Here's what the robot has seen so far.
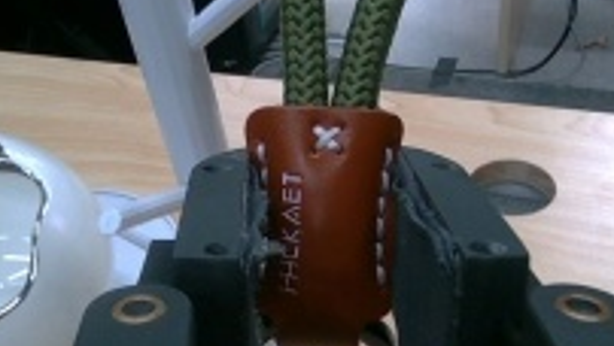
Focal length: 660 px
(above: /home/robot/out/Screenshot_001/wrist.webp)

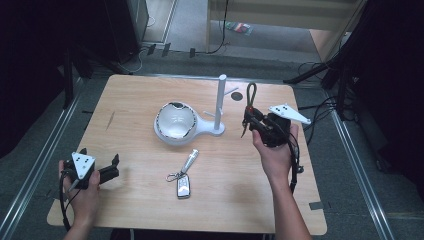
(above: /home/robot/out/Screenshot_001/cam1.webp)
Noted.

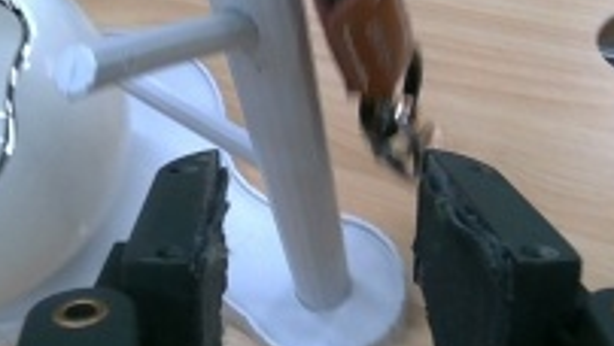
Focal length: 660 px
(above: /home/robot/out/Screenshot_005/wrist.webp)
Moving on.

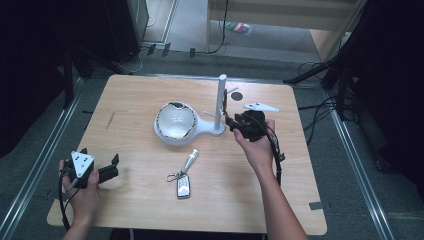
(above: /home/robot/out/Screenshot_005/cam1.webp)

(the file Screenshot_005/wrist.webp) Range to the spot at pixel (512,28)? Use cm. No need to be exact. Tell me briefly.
I'd estimate 31 cm.

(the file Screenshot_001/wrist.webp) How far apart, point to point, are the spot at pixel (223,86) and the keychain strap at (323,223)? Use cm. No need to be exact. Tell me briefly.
It comes to 44 cm.

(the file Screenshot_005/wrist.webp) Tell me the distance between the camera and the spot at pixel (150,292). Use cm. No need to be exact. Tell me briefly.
It's about 7 cm away.

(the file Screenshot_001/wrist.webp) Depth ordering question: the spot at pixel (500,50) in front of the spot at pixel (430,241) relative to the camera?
No

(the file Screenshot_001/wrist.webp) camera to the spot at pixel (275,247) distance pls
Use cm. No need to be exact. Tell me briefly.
It's 10 cm away.

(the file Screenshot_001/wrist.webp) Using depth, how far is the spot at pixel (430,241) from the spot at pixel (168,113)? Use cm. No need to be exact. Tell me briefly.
They're about 13 cm apart.

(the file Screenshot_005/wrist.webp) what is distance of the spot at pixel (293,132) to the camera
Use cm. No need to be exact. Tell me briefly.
Depth: 16 cm.

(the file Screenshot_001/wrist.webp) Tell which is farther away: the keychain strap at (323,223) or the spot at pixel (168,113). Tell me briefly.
The spot at pixel (168,113) sits farther back.

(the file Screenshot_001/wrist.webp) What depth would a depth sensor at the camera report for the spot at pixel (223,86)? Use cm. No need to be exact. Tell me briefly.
It's 52 cm away.

